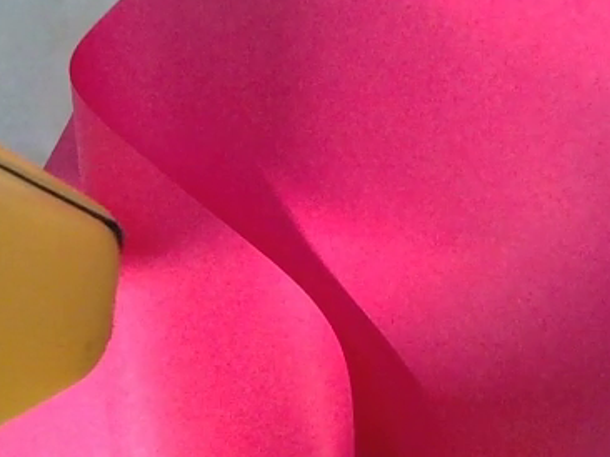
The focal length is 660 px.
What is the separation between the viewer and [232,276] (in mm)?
98

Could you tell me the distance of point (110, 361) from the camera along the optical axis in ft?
0.36

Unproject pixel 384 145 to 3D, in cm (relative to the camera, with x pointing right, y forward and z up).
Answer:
(1.0, 8.6, 1.1)

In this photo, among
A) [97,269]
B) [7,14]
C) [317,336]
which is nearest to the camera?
[97,269]

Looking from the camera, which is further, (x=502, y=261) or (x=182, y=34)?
(x=182, y=34)

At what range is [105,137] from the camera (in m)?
0.11

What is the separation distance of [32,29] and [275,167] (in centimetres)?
5.4

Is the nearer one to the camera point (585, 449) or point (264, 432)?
point (585, 449)

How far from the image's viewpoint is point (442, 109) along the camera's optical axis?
0.08 meters

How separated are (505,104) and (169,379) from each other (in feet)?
0.21

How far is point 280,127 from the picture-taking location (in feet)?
0.31

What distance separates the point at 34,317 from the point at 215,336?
0.04 m

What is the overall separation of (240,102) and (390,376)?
4.4 centimetres

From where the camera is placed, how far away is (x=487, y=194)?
8.0 centimetres

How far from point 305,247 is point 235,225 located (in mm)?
12

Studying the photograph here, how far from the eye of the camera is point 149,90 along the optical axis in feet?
0.34

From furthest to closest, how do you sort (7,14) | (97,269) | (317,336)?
(7,14), (317,336), (97,269)

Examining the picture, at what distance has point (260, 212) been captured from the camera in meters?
0.10

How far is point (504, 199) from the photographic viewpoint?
0.08 m

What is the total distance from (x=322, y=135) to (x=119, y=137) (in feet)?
0.12

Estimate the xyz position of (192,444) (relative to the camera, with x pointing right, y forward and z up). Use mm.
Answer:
(-17, 101, -34)

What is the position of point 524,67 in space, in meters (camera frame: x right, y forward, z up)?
(0.026, 0.078, 0.019)
